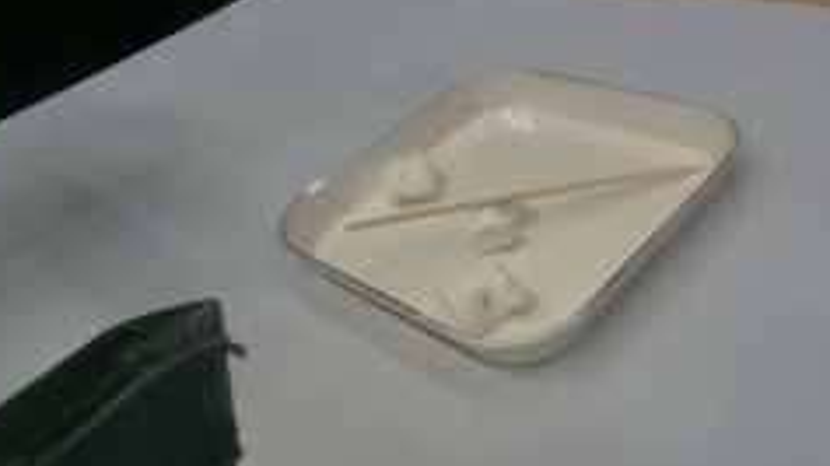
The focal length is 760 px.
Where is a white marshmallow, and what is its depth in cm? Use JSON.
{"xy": [481, 296], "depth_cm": 26.2}
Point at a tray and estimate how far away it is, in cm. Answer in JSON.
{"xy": [523, 127], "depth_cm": 36.4}
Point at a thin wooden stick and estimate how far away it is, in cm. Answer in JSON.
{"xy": [656, 173], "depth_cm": 30.9}
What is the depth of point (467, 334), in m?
0.259
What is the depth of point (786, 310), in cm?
24.9
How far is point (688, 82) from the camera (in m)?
0.368
